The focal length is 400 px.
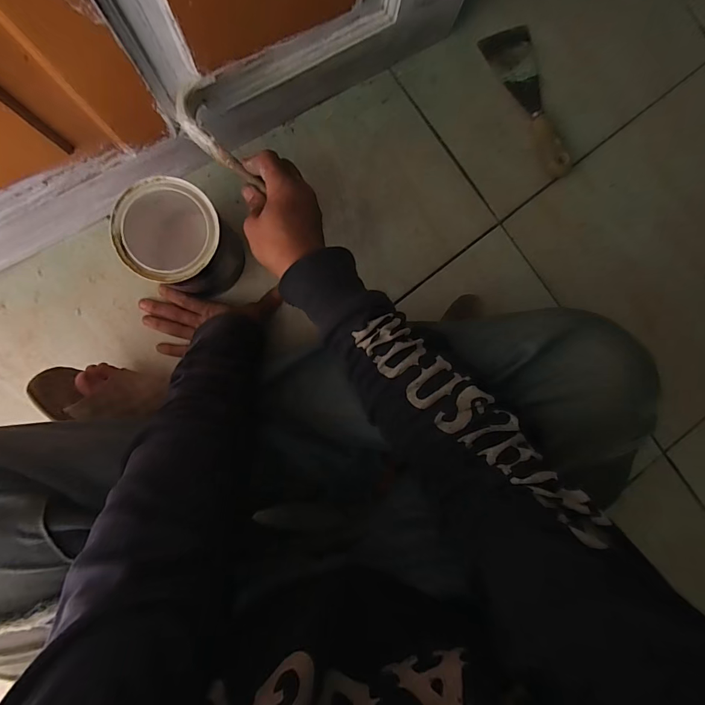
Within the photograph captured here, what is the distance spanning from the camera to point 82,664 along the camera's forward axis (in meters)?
0.18

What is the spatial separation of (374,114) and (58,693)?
1.938 ft

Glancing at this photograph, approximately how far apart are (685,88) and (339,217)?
1.668ft

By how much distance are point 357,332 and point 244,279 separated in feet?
0.82

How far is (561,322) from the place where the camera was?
32.3cm

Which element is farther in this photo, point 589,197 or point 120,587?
point 589,197

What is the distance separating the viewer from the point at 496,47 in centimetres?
53.2

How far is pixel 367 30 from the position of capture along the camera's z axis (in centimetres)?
44.4

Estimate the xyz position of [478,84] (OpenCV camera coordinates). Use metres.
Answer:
(0.167, -0.356, 0.531)

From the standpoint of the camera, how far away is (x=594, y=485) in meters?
0.30

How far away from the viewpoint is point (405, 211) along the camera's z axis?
52.3 cm

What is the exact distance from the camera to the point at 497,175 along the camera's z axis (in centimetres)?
54.2

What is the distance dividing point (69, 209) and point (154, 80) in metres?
0.18

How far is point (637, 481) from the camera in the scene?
576mm

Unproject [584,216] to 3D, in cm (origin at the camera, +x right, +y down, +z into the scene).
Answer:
(31.7, -18.6, 54.5)

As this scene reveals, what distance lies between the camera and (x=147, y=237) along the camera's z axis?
472 mm

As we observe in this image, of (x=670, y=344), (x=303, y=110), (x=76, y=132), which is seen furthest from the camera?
(x=670, y=344)

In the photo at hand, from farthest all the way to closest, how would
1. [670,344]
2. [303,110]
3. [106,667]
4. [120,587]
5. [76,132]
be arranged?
[670,344] > [303,110] > [76,132] > [120,587] > [106,667]

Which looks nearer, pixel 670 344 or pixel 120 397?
pixel 120 397

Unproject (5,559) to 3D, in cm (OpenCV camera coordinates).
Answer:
(-23.2, 13.9, 26.8)

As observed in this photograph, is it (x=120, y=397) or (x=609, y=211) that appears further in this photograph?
(x=609, y=211)

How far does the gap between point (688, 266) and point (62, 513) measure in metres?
0.75

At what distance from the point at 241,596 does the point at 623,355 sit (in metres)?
0.35
